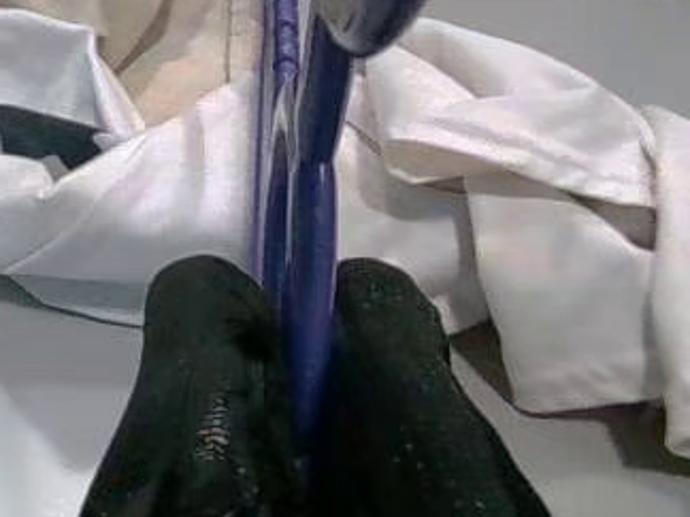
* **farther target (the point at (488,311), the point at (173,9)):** point at (173,9)
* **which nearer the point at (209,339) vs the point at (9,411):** point at (209,339)
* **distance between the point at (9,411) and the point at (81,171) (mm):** 71
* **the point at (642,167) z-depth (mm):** 253
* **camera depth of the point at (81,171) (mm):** 243
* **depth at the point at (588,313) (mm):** 246
